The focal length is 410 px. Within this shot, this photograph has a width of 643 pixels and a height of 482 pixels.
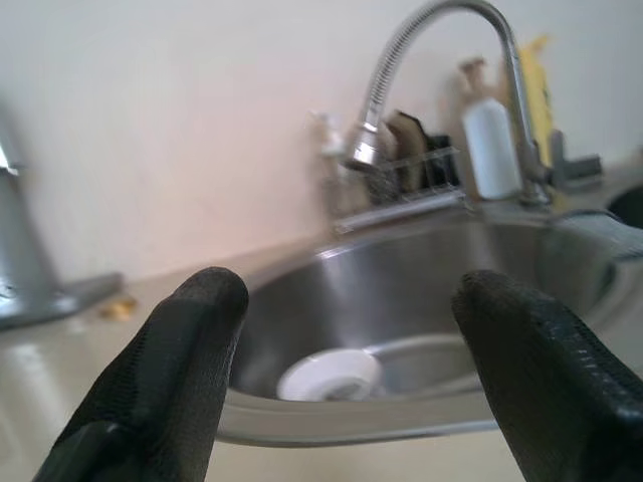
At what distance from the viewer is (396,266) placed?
56.2 cm

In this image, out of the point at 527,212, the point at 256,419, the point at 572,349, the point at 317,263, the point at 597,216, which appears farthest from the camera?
the point at 317,263

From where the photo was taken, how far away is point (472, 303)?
9.5cm

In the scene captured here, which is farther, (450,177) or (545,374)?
(450,177)

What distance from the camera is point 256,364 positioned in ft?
1.551

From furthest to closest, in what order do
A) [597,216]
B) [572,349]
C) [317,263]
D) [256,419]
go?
[317,263] → [597,216] → [256,419] → [572,349]

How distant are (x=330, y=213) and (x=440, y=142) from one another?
0.625 ft

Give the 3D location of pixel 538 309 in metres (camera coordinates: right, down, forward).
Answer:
(0.038, 0.012, 0.071)

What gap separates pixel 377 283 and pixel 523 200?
21.7cm

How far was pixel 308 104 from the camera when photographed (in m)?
0.627

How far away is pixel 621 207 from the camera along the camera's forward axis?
45.9 cm

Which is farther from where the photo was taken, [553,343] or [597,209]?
[597,209]

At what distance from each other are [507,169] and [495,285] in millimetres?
515

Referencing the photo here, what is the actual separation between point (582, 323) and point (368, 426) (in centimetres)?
14.2

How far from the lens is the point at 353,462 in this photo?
0.544ft

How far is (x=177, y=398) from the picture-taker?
0.202 feet

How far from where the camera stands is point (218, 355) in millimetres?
82

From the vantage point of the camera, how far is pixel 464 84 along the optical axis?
57.0 cm

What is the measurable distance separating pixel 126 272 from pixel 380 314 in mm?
495

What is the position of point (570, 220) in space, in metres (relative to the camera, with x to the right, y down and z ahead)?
(0.248, -0.020, 0.405)

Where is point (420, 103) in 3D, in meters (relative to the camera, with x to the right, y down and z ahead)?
(0.146, -0.204, 0.607)

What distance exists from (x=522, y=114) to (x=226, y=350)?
50.6cm

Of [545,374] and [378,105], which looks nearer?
[545,374]
